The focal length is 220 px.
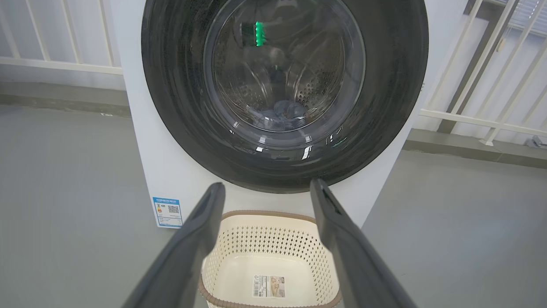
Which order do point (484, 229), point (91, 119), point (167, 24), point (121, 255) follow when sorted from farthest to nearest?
point (91, 119)
point (484, 229)
point (121, 255)
point (167, 24)

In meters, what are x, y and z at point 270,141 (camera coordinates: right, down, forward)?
(-0.008, -0.025, 0.473)

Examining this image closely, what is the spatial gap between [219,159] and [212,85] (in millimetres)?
151

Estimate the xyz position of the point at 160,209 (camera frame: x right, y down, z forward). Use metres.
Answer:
(-0.296, 0.147, 0.559)

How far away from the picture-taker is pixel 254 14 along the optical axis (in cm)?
35.8

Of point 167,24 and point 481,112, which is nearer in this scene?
point 167,24

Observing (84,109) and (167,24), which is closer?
(167,24)

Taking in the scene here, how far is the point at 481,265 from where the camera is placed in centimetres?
64.5

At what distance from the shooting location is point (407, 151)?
1.339 m

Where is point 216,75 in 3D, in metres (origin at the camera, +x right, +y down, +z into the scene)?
(-0.112, -0.152, 0.411)

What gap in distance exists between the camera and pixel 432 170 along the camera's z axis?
3.761ft

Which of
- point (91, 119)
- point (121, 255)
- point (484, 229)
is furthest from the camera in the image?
point (91, 119)

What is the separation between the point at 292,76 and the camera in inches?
16.67

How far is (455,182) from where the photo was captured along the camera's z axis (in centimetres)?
106.3

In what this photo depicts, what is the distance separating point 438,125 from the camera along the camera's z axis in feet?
4.805

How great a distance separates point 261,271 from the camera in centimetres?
54.1

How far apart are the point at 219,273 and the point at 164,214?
208 mm

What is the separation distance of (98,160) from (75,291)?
1.712 feet

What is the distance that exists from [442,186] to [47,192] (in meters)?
1.587

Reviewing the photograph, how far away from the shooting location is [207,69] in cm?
39.8

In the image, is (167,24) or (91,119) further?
(91,119)

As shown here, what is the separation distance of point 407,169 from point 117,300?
1.265 metres

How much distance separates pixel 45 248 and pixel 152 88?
0.520m
